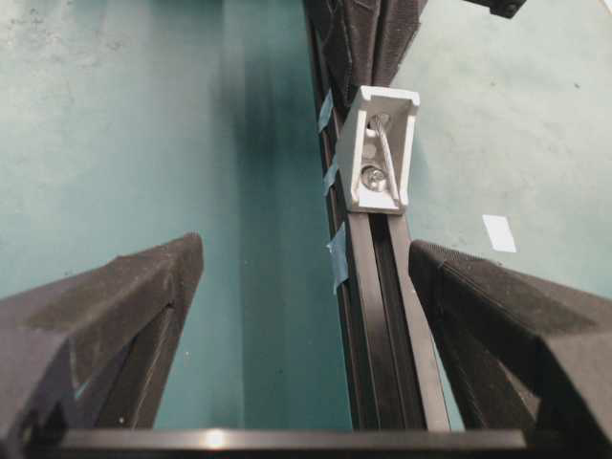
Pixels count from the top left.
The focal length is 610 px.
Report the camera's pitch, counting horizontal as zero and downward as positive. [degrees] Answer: About 51°
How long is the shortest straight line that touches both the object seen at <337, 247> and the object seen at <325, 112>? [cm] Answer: About 5 centimeters
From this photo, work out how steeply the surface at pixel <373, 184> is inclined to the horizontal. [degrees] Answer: About 9°
